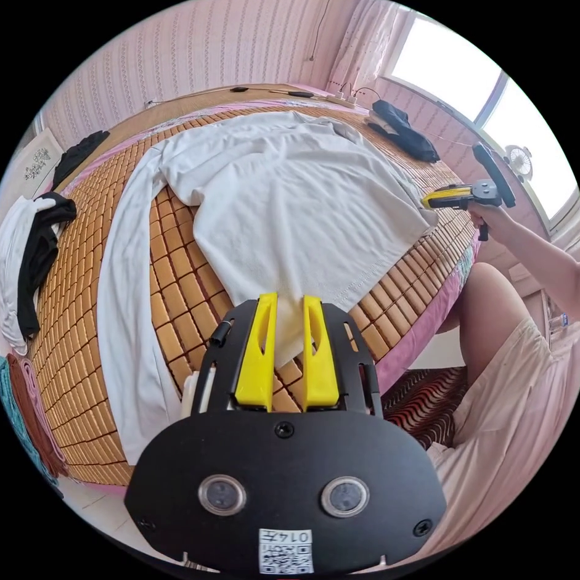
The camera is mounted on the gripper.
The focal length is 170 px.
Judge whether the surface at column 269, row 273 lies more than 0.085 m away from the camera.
yes
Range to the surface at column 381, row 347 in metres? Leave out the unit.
0.182
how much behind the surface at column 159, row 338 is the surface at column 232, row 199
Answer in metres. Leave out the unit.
0.074
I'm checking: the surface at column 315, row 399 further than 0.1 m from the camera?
no
